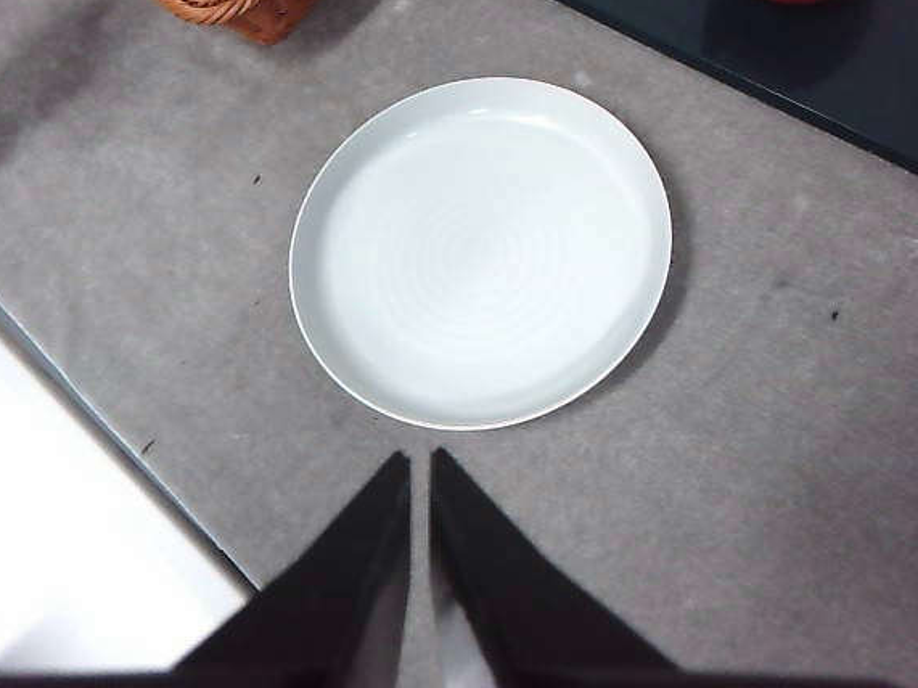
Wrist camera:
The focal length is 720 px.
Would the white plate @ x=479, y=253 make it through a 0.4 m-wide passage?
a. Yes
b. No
a.
